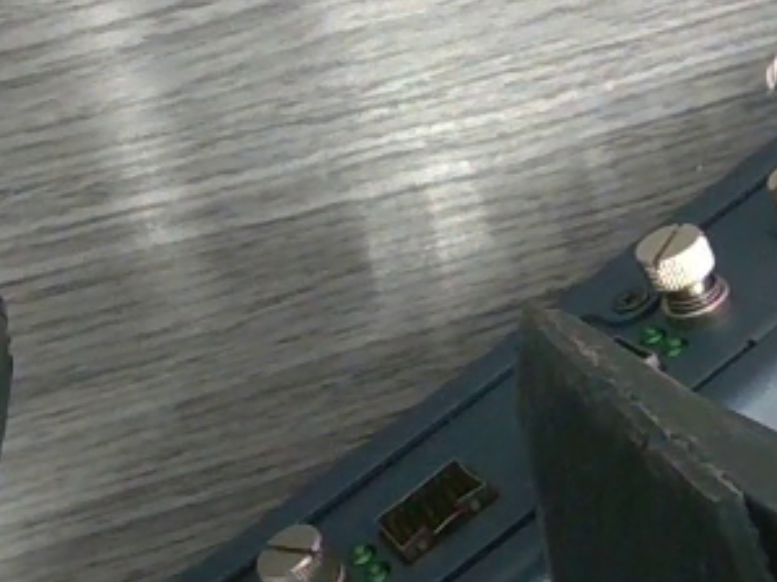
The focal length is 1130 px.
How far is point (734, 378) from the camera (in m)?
0.15
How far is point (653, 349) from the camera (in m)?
0.16
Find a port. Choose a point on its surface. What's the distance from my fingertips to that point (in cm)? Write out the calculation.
Where the fingertips would meet: at (258, 323), depth ≈ 14.9 cm
Port: at (450, 500), depth ≈ 15.3 cm
Forward = object depth - fingertip depth = 15.3 - 14.9 = 0.4 cm
Right of the fingertips ≈ 2.6 cm
Down from the fingertips ≈ 2.5 cm
Distance = √(forward² + right² + down²) = √(0.4² + 2.6² + 2.5²) = 3.6 cm
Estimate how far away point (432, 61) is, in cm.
17.1
